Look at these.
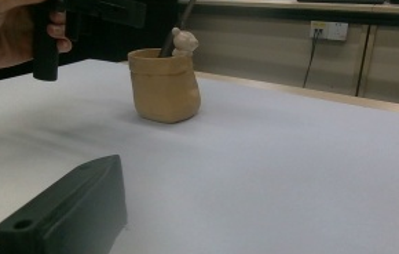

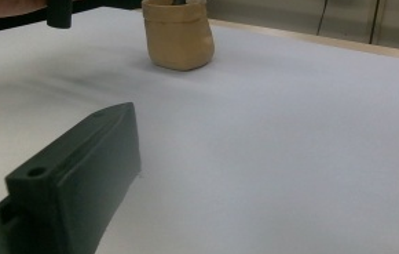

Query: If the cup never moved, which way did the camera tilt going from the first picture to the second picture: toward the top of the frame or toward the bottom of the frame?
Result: toward the bottom of the frame
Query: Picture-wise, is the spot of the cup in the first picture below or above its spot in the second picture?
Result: below
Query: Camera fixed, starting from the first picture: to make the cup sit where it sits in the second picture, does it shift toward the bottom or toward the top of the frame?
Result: toward the top
